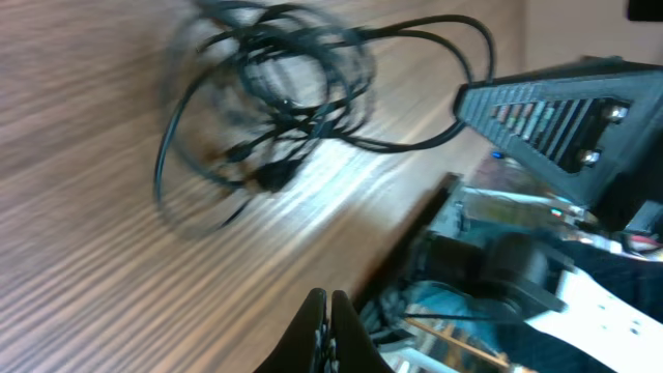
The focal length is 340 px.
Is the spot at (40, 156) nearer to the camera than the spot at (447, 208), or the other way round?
spot at (40, 156)
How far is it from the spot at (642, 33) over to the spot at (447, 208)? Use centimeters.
51.0
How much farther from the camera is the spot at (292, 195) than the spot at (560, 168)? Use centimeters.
12.4
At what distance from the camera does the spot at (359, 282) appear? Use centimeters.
37.7
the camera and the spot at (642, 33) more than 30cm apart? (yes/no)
Yes
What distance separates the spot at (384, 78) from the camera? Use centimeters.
34.8
